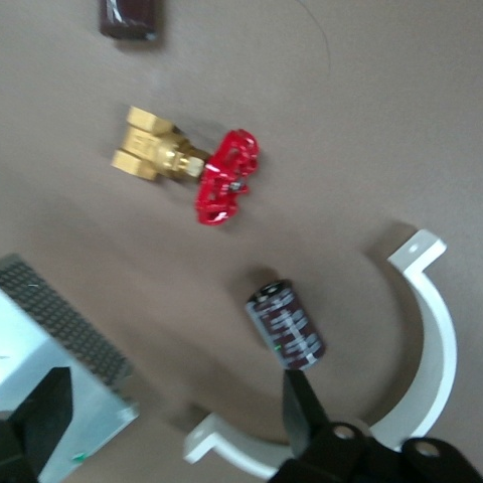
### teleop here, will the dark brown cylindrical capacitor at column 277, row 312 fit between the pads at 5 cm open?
yes

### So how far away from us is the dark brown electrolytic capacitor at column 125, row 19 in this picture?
0.190 m

